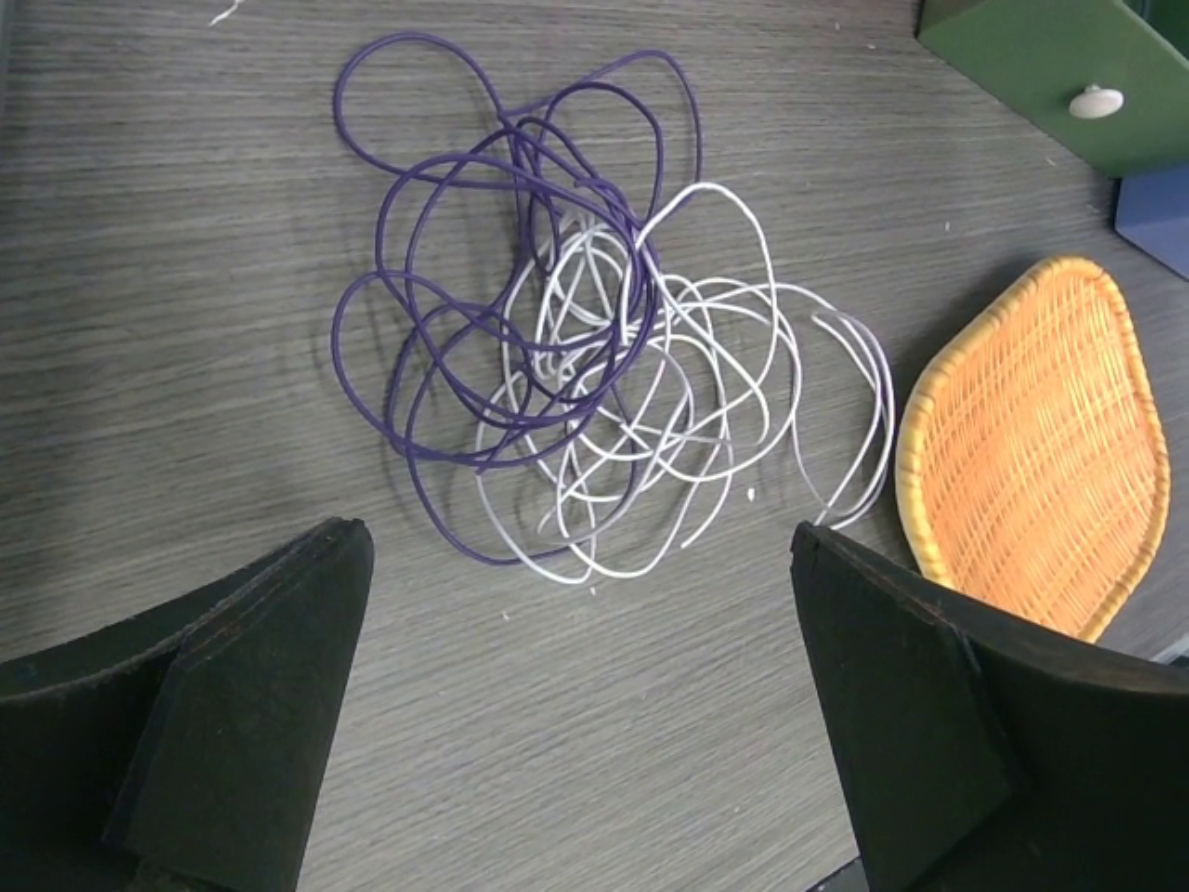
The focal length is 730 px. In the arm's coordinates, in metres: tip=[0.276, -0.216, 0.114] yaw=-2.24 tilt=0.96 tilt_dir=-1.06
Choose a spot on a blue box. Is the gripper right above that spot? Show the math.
Blue box: pixel (1154, 199)
Spot straight below the gripper: (434, 501)
Offset right in the image ≈ 0.395 m
Offset up in the image ≈ 0.150 m
Image right, in the arm's axes = (cos(yaw), sin(yaw)) = (cos(-2.24), sin(-2.24)) = (-0.620, -0.784)
Image up, in the arm's axes = (-sin(yaw), cos(yaw)) = (0.784, -0.620)
Move = offset right * image right + offset up * image up = 0.395 * (-0.620, -0.784) + 0.150 * (0.784, -0.620) = (-0.127, -0.403) m
Target = tip + move = (0.276, -0.216) + (-0.127, -0.403) = (0.149, -0.619) m
Distance to move = sqrt((-0.127)^2 + (-0.403)^2) = 0.423 m
Lined up (within 0.02 m)? 0.423 >= 0.02, so no
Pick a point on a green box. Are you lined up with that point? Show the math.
Green box: pixel (1033, 54)
Spot straight below the gripper: (434, 501)
Offset right in the image ≈ 0.264 m
Offset up in the image ≈ 0.192 m
Image right, in the arm's axes = (cos(yaw), sin(yaw)) = (cos(-2.24), sin(-2.24)) = (-0.620, -0.784)
Image up, in the arm's axes = (-sin(yaw), cos(yaw)) = (0.784, -0.620)
Move = offset right * image right + offset up * image up = 0.264 * (-0.620, -0.784) + 0.192 * (0.784, -0.620) = (-0.013, -0.326) m
Target = tip + move = (0.276, -0.216) + (-0.013, -0.326) = (0.263, -0.542) m
Distance to move = sqrt((-0.013)^2 + (-0.326)^2) = 0.326 m
Lined up (within 0.02 m)? 0.326 >= 0.02, so no
